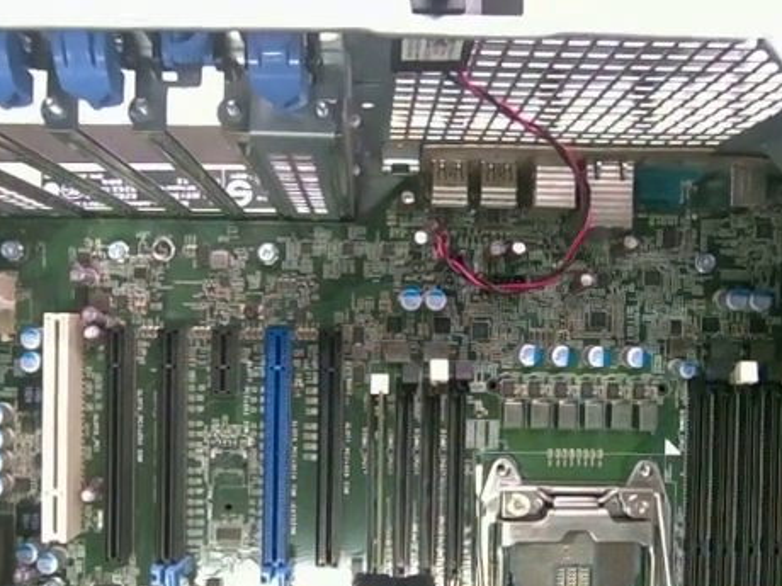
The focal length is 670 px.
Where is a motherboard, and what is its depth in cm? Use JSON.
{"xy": [334, 340], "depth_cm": 25.8}
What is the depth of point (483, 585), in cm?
26.0
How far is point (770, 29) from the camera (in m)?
0.114
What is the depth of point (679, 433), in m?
0.262
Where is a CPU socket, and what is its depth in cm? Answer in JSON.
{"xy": [572, 571], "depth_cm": 26.0}
